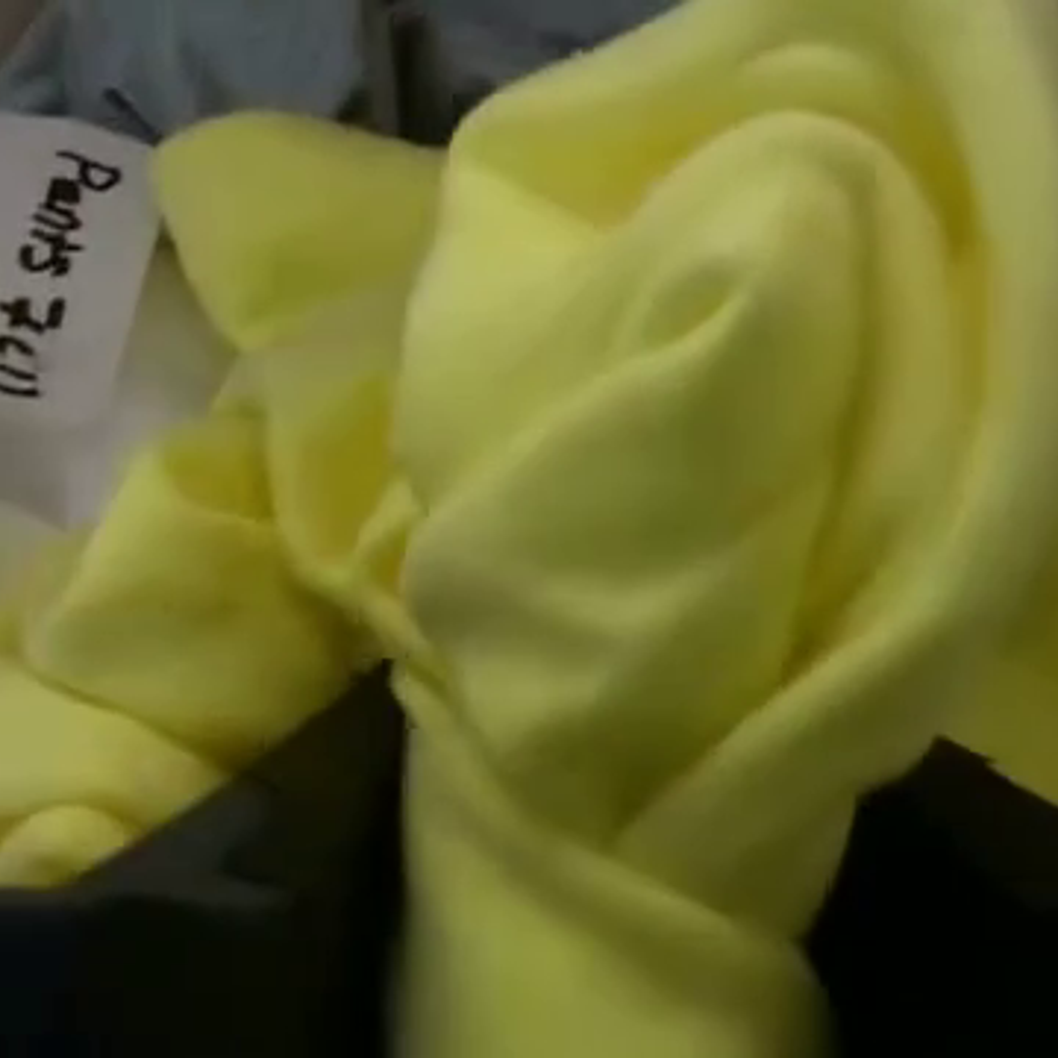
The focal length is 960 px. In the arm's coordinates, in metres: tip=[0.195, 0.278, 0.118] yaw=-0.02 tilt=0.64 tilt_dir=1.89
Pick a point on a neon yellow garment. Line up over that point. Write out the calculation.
Neon yellow garment: pixel (739, 504)
Going straight down, the gripper lands at: (595, 703)
Error right in the image ~ 0.017 m
Error up in the image ~ 0.010 m
Image right, in the arm's axes = (cos(yaw), sin(yaw)) = (cos(-0.02), sin(-0.02)) = (1.000, -0.020)
Image up, in the arm's axes = (-sin(yaw), cos(yaw)) = (0.020, 1.000)
Move = error right * image right + error up * image up = 0.017 * (1.000, -0.020) + 0.010 * (0.020, 1.000) = (0.017, 0.010) m
Target = tip + move = (0.195, 0.278) + (0.017, 0.010) = (0.212, 0.288) m
Length of the move = sqrt(0.017**2 + 0.010**2) = 0.01972 m
Lined up before the move (within 0.02 m)? 0.01972 < 0.02, so yes
